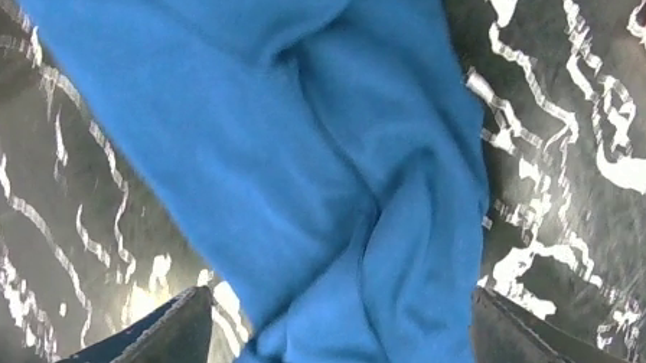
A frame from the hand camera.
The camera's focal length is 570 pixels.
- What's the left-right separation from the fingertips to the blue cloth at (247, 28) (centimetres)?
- 4.8 centimeters to the left.
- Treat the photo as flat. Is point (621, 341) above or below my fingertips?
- Below.
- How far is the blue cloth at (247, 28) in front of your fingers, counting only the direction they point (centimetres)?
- 18.5 centimeters.
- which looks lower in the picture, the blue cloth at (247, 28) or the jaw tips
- The jaw tips.
